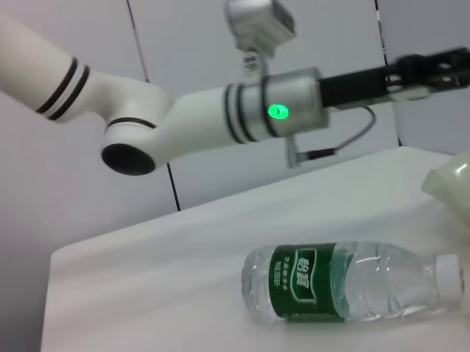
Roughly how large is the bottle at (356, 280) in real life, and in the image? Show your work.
True span ≈ 17.6 cm
Endpoints: (241, 282), (462, 280)
Span in pixels = √((462 - 241)² + (282 - 280)²) = 221 px
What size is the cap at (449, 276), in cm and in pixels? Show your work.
True span ≈ 3.8 cm
Endpoints: (449, 255), (449, 305)
Span in pixels = 305 - 255 = 50 px
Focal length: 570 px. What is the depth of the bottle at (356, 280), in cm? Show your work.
Distance from the camera = focal length × true span / span in pixels = 570 × 17.6 / 221 = 45.4 cm
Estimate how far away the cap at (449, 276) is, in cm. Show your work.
Distance from the camera = focal length × true span / span in pixels = 570 × 3.8 / 50 = 43.3 cm
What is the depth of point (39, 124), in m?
0.838
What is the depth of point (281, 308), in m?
0.455
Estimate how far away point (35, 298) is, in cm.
85.7
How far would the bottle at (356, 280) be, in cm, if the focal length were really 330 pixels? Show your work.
Distance from the camera = focal length × true span / span in pixels = 330 × 17.6 / 221 = 26.3 cm
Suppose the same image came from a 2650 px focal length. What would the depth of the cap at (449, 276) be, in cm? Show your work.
Distance from the camera = focal length × true span / span in pixels = 2650 × 3.8 / 50 = 201.4 cm
